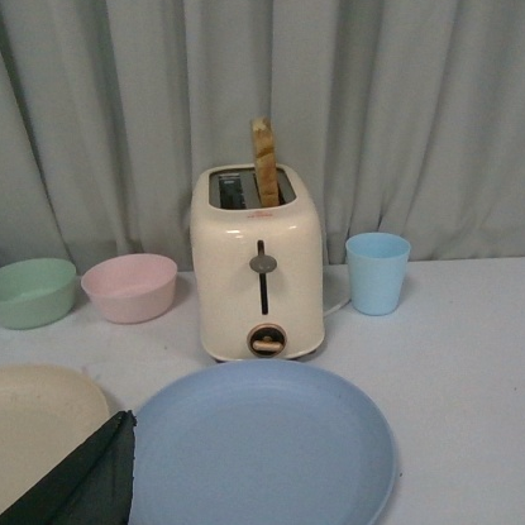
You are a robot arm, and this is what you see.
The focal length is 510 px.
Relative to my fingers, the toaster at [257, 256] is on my left.
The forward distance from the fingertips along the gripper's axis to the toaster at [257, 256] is 13.2in.
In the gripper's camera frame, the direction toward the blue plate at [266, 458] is down.
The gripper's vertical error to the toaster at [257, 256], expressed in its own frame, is 4.8in down.
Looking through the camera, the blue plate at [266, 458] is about 16.6in away.
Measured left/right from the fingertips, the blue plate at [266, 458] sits 0.8in left.
